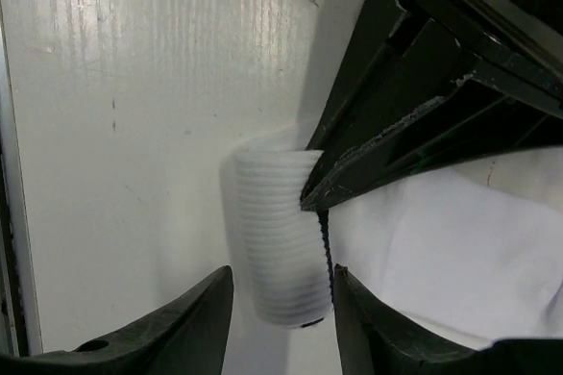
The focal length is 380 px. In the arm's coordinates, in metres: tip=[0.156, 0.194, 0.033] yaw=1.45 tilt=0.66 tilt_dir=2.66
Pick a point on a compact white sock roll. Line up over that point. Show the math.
Compact white sock roll: at (281, 239)
Going straight down, the gripper lands at: (279, 273)
Error right in the image ≈ 0.001 m
Error up in the image ≈ 0.013 m
Image right, in the arm's axes = (cos(yaw), sin(yaw)) = (cos(1.45), sin(1.45)) = (0.121, 0.993)
Image up, in the arm's axes = (-sin(yaw), cos(yaw)) = (-0.993, 0.121)
Move = error right * image right + error up * image up = 0.001 * (0.121, 0.993) + 0.013 * (-0.993, 0.121) = (-0.013, 0.003) m
Target = tip + move = (0.156, 0.194) + (-0.013, 0.003) = (0.143, 0.197) m
Distance to move = sqrt((-0.013)^2 + 0.003^2) = 0.013 m
Lined up before moving (within 0.02 m)? 0.013 < 0.02, so yes
